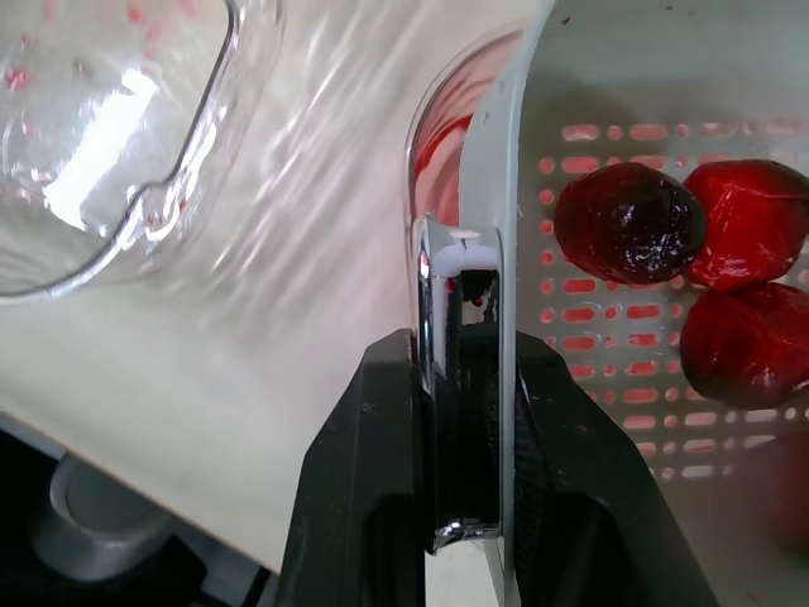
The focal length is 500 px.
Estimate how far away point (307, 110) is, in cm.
19.8
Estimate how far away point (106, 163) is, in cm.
19.9
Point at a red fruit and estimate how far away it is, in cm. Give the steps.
Location: (754, 201)
Endpoints: (746, 159), (751, 283)
Apparent size = sqrt((751 - 746)**2 + (283 - 159)**2) = 124 px
True size ~ 3.2 cm
Distance from the camera = focal length * true size / apparent size = 500 * 3.2 / 124 = 12.9 cm
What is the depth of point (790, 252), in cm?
12.7
